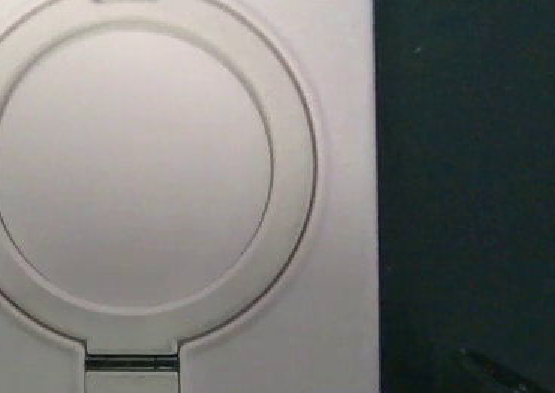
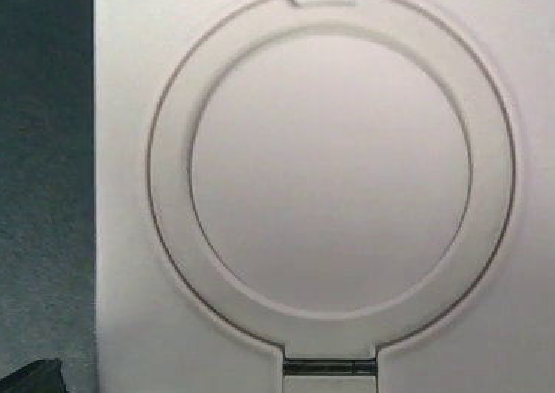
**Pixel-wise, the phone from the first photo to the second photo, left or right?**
right

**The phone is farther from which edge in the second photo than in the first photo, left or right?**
left

